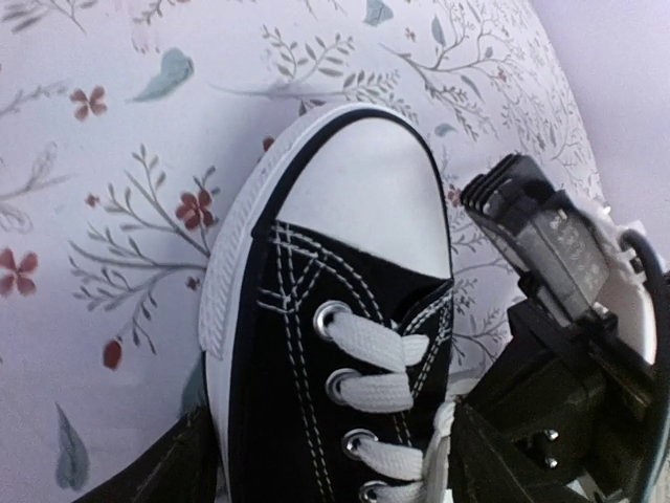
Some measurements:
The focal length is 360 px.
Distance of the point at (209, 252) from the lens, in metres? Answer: Roughly 0.105m from the viewpoint.
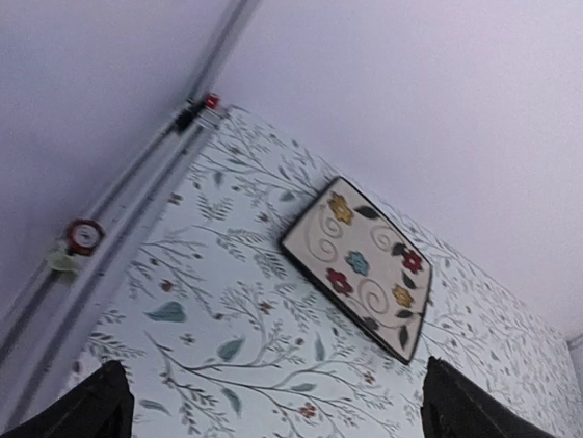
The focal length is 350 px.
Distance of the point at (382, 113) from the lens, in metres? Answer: Roughly 0.512m from the viewpoint.
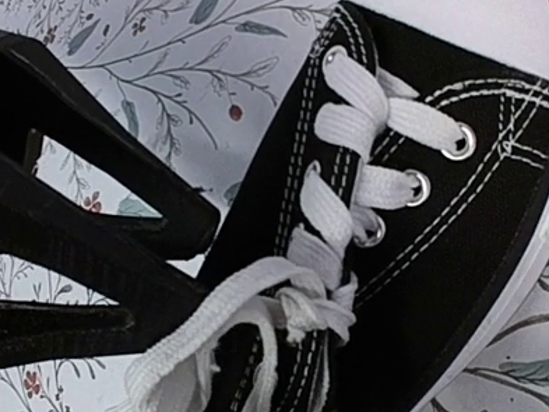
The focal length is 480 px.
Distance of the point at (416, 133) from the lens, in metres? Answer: Roughly 0.111m from the viewpoint.
